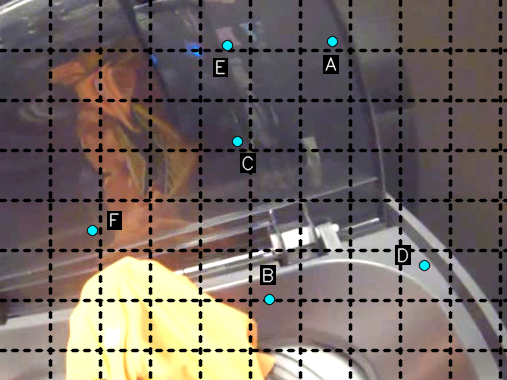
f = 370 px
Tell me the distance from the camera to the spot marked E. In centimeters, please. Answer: 17.8
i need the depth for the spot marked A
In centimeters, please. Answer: 18.8
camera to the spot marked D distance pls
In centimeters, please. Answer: 17.6
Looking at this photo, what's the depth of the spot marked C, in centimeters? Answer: 20.2
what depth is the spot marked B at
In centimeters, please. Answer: 19.8
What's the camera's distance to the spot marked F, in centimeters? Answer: 20.7
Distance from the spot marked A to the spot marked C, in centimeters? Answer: 8.7
